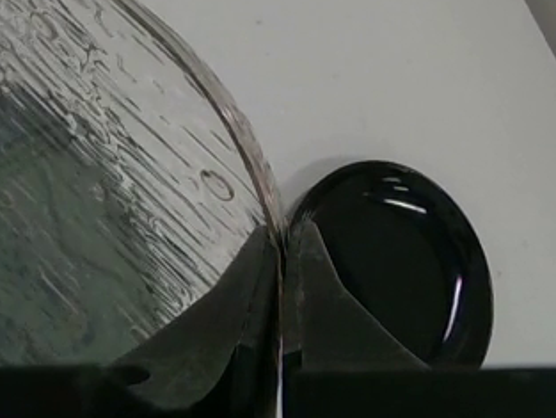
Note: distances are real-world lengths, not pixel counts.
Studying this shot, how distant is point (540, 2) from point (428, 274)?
0.314 m

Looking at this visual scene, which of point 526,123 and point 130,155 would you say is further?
point 526,123

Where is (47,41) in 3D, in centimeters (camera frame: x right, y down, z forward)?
(-5.9, -4.3, 17.9)

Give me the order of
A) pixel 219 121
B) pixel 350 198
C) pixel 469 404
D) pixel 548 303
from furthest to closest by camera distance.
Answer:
pixel 548 303 > pixel 350 198 > pixel 219 121 > pixel 469 404

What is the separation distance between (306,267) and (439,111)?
40.1 centimetres

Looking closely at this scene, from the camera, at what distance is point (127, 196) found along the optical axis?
182mm

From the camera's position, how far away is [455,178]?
0.481 meters

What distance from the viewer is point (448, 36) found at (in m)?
0.516

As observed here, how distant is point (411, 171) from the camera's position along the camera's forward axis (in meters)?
0.437

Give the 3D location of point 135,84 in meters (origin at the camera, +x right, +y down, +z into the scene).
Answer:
(-0.035, -0.031, 0.174)

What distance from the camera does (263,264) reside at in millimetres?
118

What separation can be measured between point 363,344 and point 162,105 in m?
0.106

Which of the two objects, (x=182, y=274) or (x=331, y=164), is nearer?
(x=182, y=274)

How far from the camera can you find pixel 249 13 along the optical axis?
0.435m

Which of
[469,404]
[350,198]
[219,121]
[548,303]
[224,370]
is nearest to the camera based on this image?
[469,404]

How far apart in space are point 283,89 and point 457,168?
14.0 cm

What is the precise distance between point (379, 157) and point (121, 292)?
0.291 meters

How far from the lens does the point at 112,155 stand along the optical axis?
0.595ft

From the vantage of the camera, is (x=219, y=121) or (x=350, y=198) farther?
(x=350, y=198)

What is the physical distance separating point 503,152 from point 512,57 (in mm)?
88

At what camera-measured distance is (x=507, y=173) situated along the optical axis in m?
0.507

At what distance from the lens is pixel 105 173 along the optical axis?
18.3 cm

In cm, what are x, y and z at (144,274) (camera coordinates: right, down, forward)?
(-3.4, 1.7, 18.6)
